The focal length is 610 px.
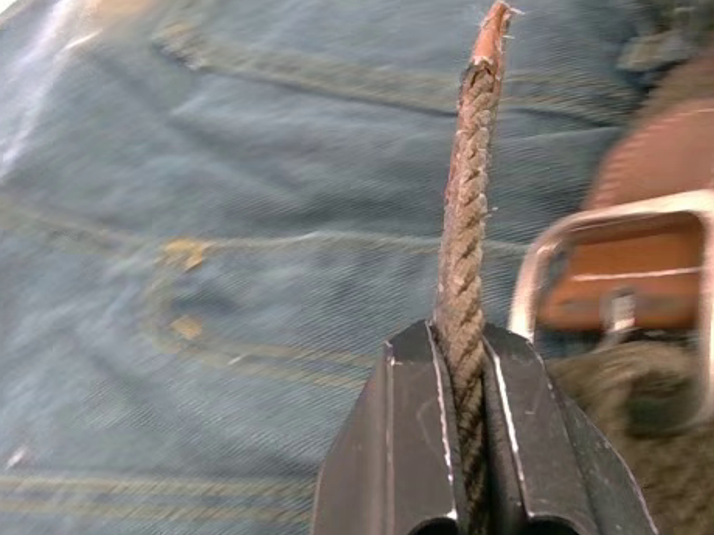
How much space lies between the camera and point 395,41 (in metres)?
0.237

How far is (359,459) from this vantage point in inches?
2.54

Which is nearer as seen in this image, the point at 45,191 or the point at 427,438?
the point at 427,438

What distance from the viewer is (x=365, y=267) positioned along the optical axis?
0.176 m

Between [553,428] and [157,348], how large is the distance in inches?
6.11

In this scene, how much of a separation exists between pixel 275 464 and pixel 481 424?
3.48 inches

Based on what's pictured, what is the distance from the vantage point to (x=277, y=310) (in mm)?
181

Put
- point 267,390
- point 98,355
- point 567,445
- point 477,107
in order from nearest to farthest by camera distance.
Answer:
point 567,445, point 477,107, point 267,390, point 98,355

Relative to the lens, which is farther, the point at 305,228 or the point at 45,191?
the point at 45,191

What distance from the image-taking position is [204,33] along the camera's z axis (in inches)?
11.08

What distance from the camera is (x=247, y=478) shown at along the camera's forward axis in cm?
14.8

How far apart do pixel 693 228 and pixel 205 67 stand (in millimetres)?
219

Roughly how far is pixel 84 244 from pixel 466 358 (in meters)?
0.200

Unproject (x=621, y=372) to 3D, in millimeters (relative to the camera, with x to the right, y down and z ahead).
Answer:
(40, 16, 90)

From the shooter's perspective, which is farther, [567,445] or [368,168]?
[368,168]

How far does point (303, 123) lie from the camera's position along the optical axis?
231mm

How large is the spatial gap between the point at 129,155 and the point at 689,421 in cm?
22.8

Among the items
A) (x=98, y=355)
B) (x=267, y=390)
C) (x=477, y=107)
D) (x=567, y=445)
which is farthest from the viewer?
(x=98, y=355)

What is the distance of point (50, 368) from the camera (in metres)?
0.215

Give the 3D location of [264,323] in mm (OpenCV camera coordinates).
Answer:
(-27, 16, 180)

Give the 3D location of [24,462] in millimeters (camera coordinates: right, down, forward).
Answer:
(-103, 61, 193)

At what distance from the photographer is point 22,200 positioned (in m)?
0.255
